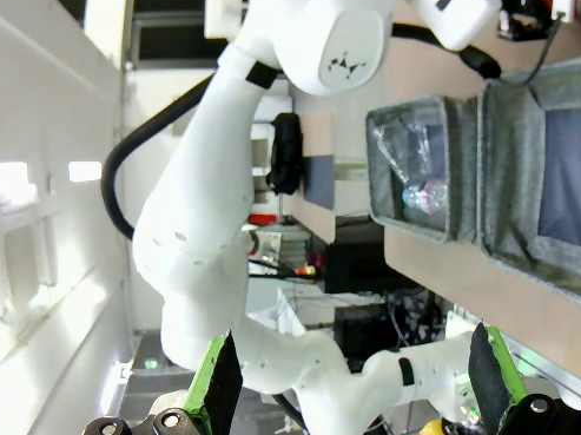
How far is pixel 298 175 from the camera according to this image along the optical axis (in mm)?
2261

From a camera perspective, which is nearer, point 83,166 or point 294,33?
point 294,33

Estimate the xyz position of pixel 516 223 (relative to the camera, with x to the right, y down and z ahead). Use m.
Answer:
(0.284, 0.006, 0.495)

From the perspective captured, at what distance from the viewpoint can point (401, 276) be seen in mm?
2004

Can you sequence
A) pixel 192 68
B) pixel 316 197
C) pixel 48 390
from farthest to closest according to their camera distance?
pixel 192 68, pixel 48 390, pixel 316 197

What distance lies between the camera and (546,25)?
354 millimetres

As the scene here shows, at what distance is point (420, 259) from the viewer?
816 mm

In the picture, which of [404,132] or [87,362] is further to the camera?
[87,362]

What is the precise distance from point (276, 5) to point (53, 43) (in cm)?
343.5

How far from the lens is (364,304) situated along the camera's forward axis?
3.14 m

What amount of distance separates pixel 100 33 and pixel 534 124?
5.83 metres

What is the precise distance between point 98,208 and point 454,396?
4.27 metres

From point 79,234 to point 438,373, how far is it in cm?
369.6

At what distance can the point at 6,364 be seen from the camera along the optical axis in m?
2.10

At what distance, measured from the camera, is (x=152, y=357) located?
14.796 ft

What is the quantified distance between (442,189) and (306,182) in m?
1.69

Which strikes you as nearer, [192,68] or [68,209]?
[68,209]

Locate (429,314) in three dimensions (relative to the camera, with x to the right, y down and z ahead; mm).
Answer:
(872, 609, 2589)

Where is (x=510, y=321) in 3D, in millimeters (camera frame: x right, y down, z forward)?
(308, 145, 541)

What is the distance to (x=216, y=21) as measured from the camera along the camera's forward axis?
4.06 meters

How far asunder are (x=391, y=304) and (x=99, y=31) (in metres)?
4.93

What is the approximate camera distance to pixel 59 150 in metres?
3.25

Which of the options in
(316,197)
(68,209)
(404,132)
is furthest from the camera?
(68,209)
